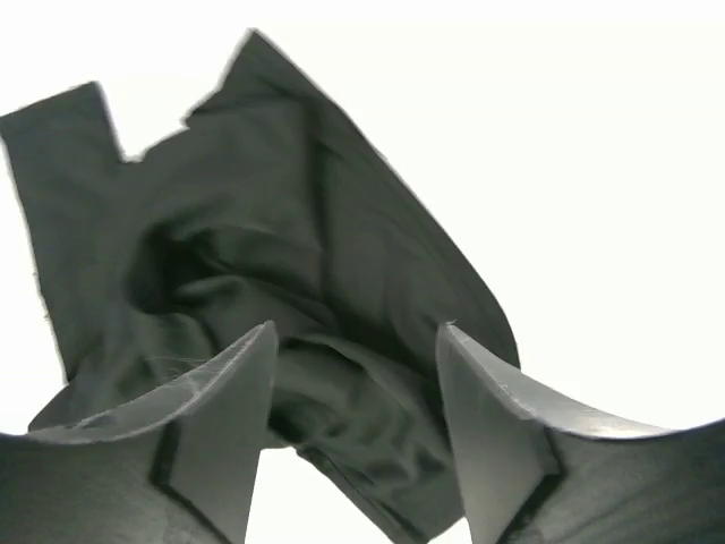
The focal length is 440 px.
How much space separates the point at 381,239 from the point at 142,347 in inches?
7.42

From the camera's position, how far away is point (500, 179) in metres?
0.253

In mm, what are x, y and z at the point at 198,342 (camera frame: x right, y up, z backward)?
(-108, -47, -296)

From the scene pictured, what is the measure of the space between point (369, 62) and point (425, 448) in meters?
0.252

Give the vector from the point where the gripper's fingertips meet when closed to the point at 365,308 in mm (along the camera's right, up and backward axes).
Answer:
(5, -3, -147)

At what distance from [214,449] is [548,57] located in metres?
0.245

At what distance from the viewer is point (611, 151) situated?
231 millimetres

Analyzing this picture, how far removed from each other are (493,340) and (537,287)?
0.137 feet

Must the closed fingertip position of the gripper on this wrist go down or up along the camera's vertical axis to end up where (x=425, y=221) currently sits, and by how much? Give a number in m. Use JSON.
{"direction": "up", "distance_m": 0.052}

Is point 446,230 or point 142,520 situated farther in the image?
point 446,230

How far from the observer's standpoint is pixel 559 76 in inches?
9.16

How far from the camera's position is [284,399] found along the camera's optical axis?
29.2 cm

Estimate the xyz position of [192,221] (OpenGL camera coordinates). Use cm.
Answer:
(-11.9, 3.7, -31.3)

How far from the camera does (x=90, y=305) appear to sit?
38.7cm

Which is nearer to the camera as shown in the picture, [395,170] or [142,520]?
[142,520]

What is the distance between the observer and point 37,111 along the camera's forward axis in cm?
36.7

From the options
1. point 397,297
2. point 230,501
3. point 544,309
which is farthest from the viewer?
point 397,297

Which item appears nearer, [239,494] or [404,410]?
[239,494]

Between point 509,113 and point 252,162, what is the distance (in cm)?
16.0

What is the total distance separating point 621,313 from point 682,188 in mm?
72

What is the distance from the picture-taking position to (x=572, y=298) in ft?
0.829

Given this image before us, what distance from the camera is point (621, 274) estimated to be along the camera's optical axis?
24.1cm

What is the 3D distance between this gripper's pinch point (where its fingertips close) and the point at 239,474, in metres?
0.060

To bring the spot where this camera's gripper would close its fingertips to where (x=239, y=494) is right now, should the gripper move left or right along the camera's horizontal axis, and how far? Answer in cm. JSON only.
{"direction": "left", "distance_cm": 2.6}

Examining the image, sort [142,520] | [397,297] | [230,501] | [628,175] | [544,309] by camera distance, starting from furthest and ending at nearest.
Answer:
[397,297] → [544,309] → [628,175] → [230,501] → [142,520]

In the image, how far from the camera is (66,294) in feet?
1.310

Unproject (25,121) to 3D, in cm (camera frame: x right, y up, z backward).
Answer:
(-28.6, 12.9, -37.4)
